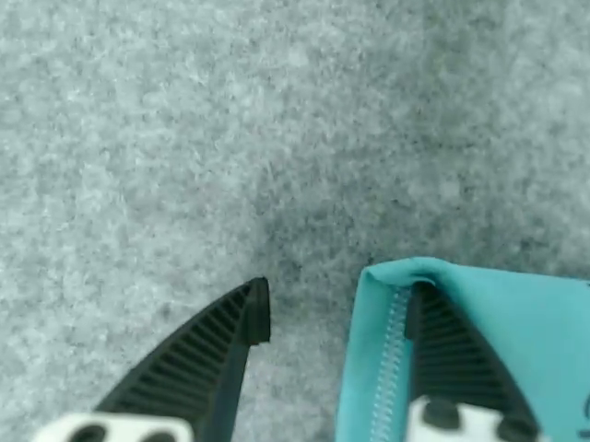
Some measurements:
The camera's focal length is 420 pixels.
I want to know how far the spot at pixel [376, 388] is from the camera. In camera coordinates, the spot at pixel [376, 388] has a depth of 122 mm.
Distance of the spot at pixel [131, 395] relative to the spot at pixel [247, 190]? The segment joining the spot at pixel [247, 190] and the spot at pixel [131, 395] has a length of 67 mm.
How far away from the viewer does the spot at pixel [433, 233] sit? The distance from the camera to the spot at pixel [433, 233] is 128 mm.
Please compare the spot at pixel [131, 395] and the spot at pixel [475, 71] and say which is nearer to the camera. For the spot at pixel [131, 395] versus the spot at pixel [475, 71], closer to the camera is the spot at pixel [131, 395].
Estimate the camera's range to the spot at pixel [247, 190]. The spot at pixel [247, 190] appears at a camera distance of 130 mm.
